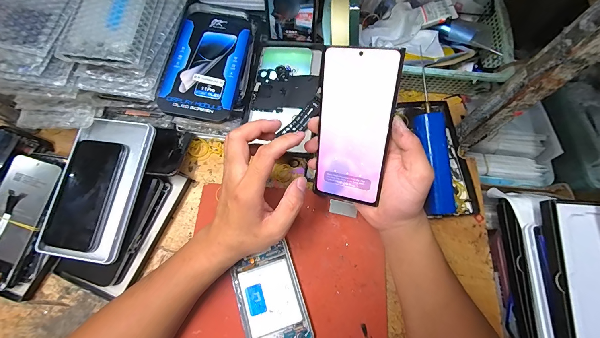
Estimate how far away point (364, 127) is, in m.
0.289
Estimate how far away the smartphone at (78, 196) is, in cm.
36.0
